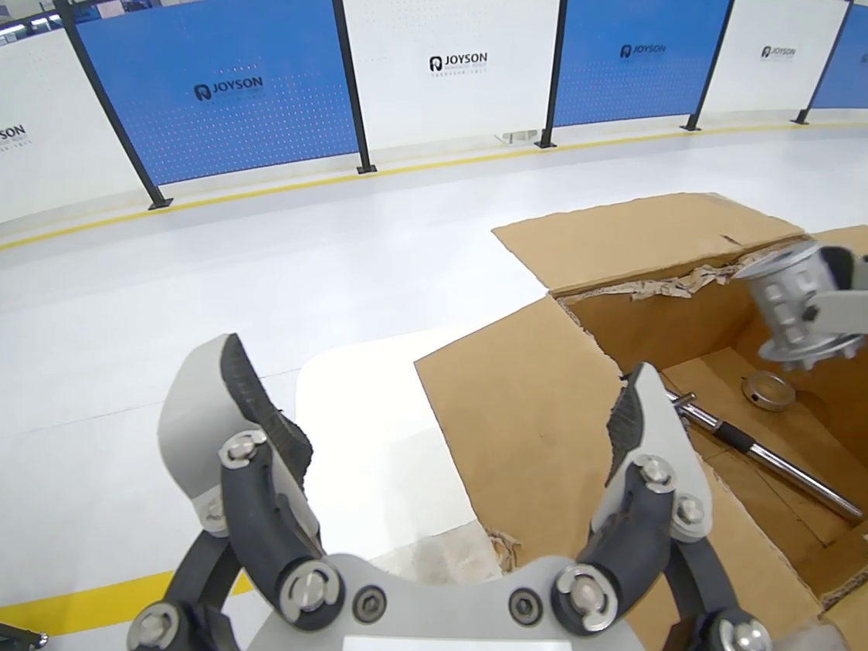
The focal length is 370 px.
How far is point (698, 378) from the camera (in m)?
0.429
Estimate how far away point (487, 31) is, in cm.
229.6
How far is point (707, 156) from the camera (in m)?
2.755
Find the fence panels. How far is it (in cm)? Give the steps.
Pixel: (217, 109)
Endpoints: (108, 98), (342, 59)
Span in pixels = sqrt((342 - 108)^2 + (98 - 59)^2) = 237 px
Actual span: about 139.1 cm
Distance from the camera = focal length * actual span / span in pixels = 370 * 139.1 / 237 = 217.2 cm
